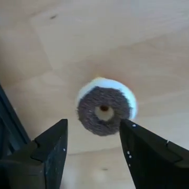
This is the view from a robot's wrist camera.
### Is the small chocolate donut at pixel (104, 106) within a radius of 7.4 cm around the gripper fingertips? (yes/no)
yes

